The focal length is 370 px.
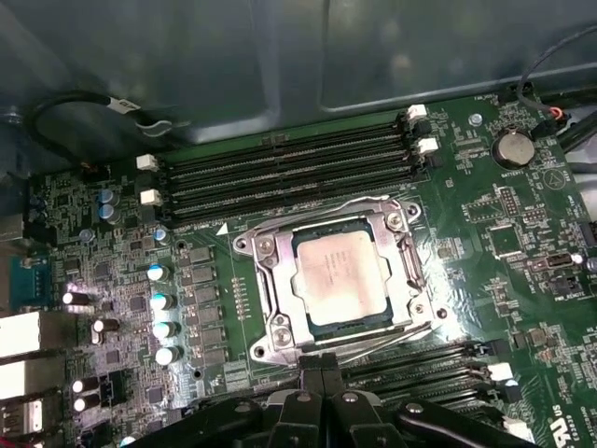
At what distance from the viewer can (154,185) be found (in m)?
0.191

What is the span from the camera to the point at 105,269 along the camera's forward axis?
0.194 metres

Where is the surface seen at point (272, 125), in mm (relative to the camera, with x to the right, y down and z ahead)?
(-14, -59, 213)

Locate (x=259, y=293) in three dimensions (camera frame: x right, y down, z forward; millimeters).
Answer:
(-19, 33, 189)

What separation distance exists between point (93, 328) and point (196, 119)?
0.383ft

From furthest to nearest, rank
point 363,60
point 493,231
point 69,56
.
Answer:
point 493,231 → point 363,60 → point 69,56

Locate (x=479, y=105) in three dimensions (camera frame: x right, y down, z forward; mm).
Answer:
(109, -73, 219)

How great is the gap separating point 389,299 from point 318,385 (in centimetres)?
7.0

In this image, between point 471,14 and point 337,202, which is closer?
point 471,14

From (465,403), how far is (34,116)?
0.232 metres

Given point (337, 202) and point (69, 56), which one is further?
point (337, 202)

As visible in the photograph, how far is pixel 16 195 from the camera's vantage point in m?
0.189

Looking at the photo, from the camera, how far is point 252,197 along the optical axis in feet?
0.667

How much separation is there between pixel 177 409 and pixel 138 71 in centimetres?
15.5

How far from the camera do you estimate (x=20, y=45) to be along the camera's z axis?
5.16 inches

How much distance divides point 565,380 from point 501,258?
0.065 m

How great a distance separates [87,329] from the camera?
187mm

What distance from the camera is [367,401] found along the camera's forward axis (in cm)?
10.9

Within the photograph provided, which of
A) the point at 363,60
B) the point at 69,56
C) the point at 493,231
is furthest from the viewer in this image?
the point at 493,231

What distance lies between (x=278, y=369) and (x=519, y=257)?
0.139 m

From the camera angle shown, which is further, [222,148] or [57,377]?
[222,148]

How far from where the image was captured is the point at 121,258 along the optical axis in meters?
0.196

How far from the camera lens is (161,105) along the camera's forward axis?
180 mm
